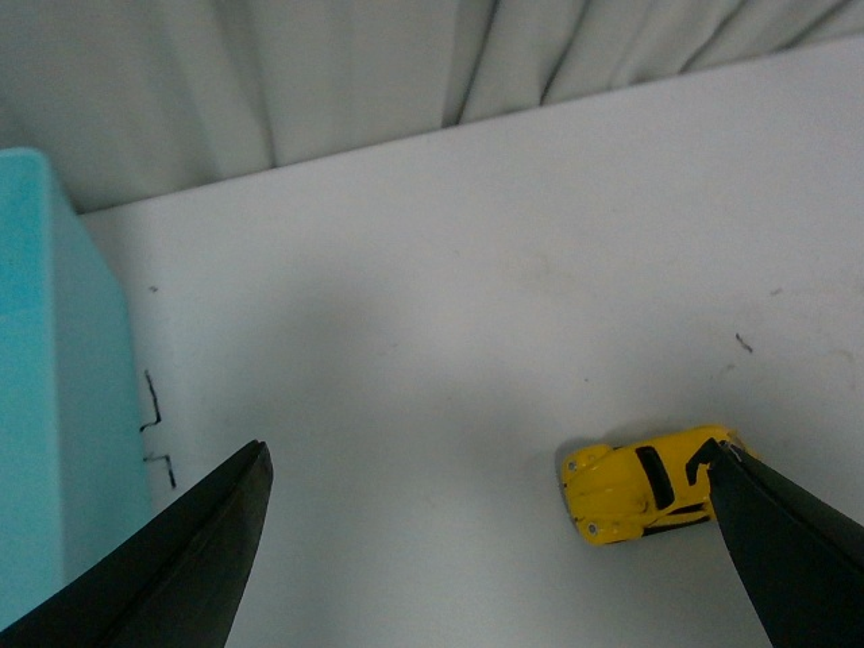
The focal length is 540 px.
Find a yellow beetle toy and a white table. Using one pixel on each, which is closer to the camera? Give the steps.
Yellow beetle toy: pixel (637, 490), depth ≈ 25.6 cm
White table: pixel (446, 270), depth ≈ 35.7 cm
Depths: 25.6 < 35.7
Closer: yellow beetle toy
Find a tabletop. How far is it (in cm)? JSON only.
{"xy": [446, 311], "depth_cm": 34.1}
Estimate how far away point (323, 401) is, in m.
0.30
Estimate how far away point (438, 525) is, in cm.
27.6
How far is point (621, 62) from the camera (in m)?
0.43
